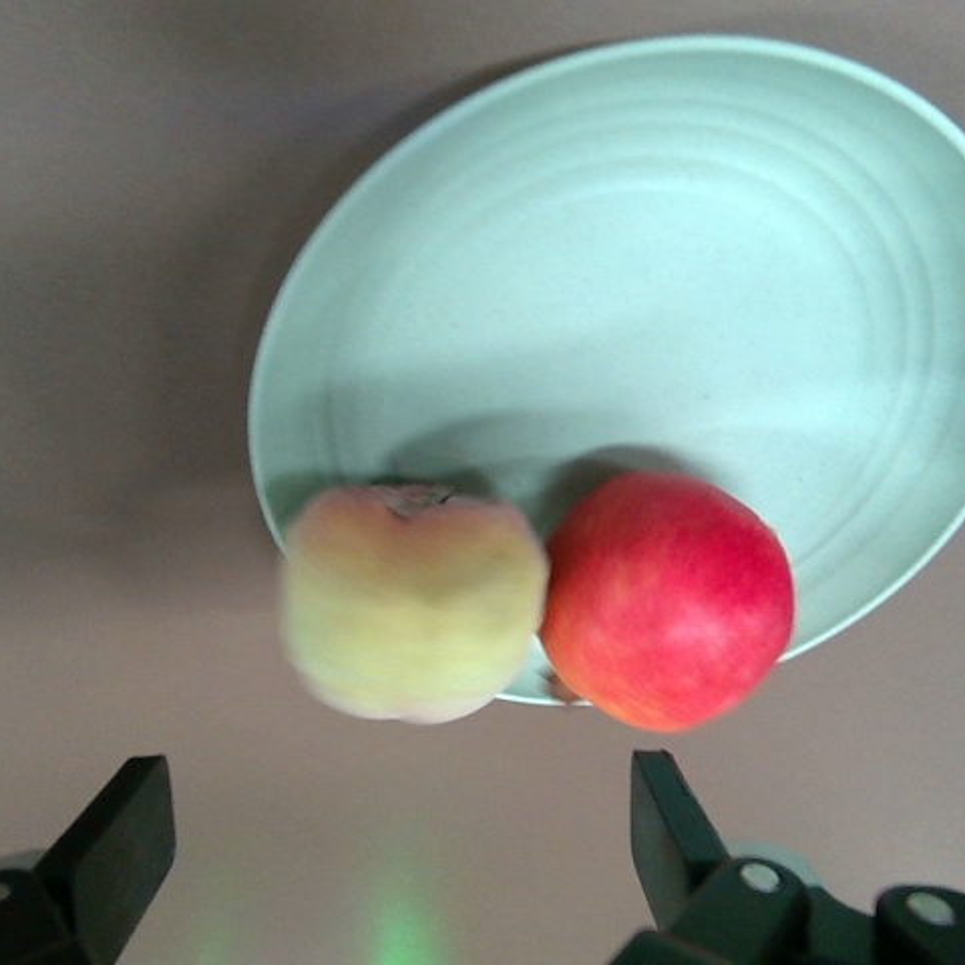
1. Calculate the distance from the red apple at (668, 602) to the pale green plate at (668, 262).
roughly 0.096 meters
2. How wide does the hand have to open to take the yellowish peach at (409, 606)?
roughly 0.078 meters
